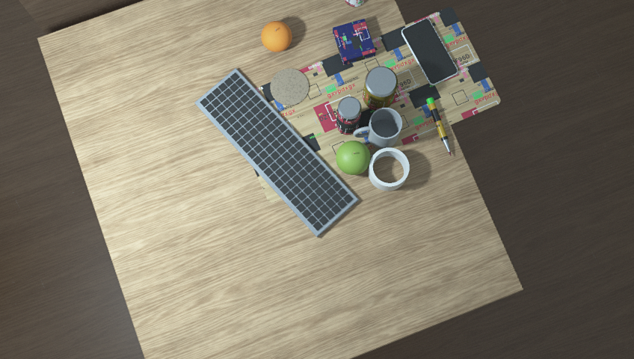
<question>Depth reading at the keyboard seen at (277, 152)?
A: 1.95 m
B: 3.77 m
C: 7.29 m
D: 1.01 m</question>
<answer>A</answer>
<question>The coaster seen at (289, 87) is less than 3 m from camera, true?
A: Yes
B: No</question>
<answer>A</answer>
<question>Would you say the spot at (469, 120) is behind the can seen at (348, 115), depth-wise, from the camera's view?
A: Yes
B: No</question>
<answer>A</answer>
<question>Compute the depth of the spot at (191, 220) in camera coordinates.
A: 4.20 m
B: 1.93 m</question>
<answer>B</answer>
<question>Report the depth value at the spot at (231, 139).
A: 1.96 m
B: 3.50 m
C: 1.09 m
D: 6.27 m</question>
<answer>A</answer>
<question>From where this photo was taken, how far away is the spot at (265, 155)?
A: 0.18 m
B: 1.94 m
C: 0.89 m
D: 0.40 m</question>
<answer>B</answer>
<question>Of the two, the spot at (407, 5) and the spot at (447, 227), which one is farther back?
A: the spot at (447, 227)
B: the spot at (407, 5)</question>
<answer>B</answer>
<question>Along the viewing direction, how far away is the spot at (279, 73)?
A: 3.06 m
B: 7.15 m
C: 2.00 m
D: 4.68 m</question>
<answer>C</answer>
